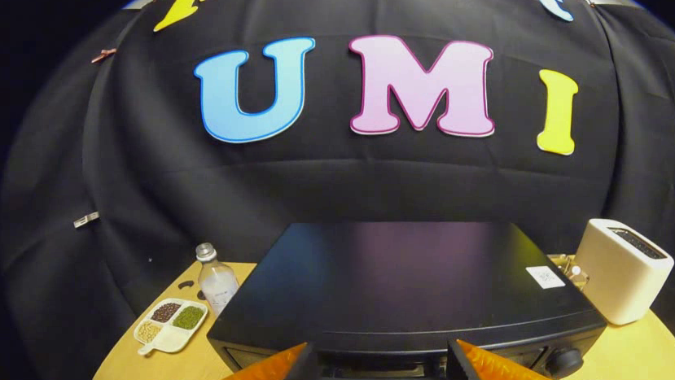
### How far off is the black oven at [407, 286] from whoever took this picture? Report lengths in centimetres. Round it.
about 19cm

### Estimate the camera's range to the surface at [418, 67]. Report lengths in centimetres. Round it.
about 57cm

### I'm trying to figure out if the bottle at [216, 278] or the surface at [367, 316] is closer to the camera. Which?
the surface at [367, 316]

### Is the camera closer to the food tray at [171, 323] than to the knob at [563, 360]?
nope

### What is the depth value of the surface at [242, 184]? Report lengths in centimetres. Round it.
about 68cm

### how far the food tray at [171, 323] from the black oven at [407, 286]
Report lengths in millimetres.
about 452mm

